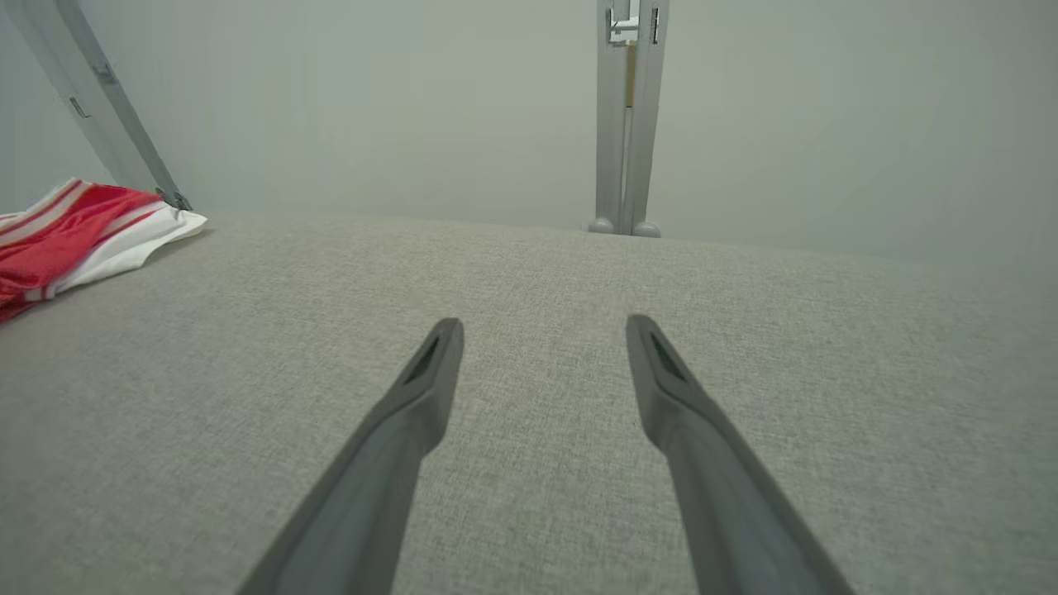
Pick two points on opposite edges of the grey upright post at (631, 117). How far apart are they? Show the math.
True span ~ 7.6 cm
Endpoints: (597, 116), (657, 118)
Span in pixels = sqrt((657 - 597)**2 + (118 - 116)**2) = 60 px
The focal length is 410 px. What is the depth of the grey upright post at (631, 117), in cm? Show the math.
Depth = focal length * true span / span in pixels = 410 * 7.6 / 60 = 51.9 cm
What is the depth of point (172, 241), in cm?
36.1
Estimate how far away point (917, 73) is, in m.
0.397
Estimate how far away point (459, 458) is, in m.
0.159
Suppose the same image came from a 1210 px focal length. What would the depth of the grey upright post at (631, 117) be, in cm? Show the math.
Depth = focal length * true span / span in pixels = 1210 * 7.6 / 60 = 153.3 cm
